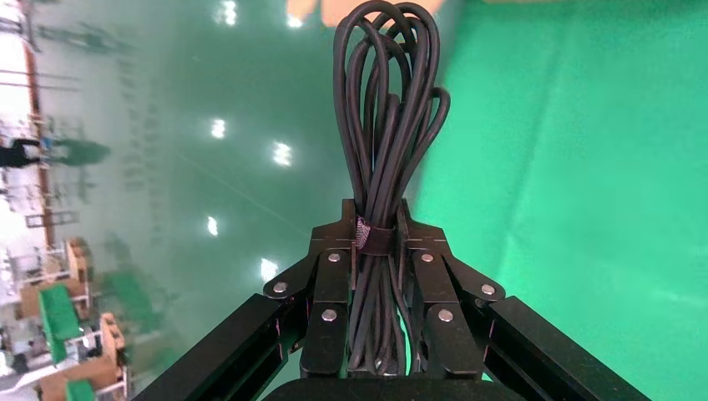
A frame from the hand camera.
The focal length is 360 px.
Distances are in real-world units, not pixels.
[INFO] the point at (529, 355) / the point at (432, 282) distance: 3 cm
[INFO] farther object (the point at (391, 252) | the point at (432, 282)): the point at (391, 252)
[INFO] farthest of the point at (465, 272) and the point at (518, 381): the point at (465, 272)
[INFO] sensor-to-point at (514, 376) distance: 10 cm
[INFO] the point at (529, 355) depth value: 9 cm
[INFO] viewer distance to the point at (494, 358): 10 cm
